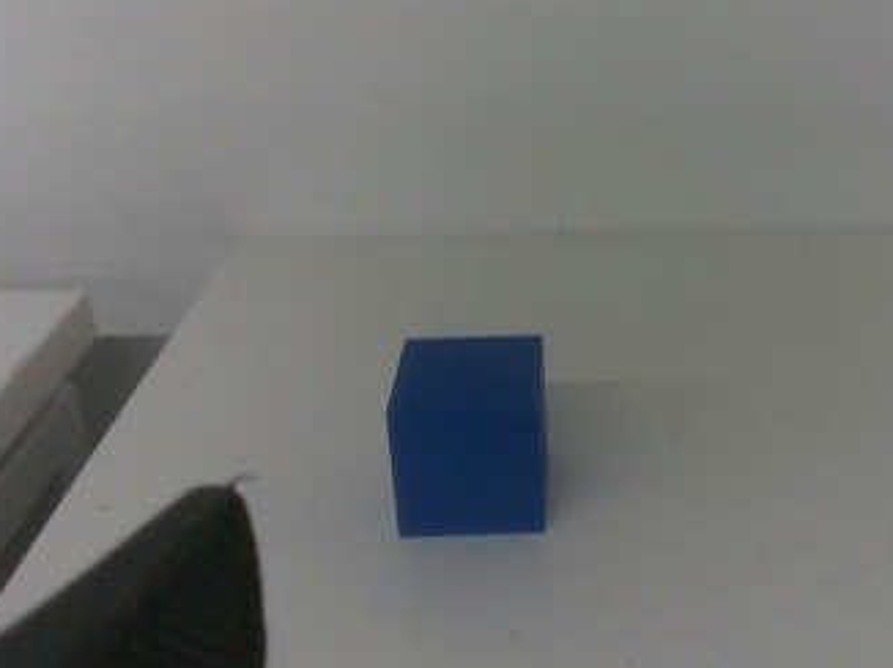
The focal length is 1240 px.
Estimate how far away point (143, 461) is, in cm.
47.2
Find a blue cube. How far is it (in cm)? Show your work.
Position in the image: (467, 414)
Opposite edges: (465, 338), (465, 532)
Apparent span = 532 - 338 = 194 px
Actual span ~ 6.8 cm
Depth = focal length * actual span / apparent span = 1240 * 6.8 / 194 = 43.5 cm
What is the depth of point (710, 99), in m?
0.61
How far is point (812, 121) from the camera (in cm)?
61.9
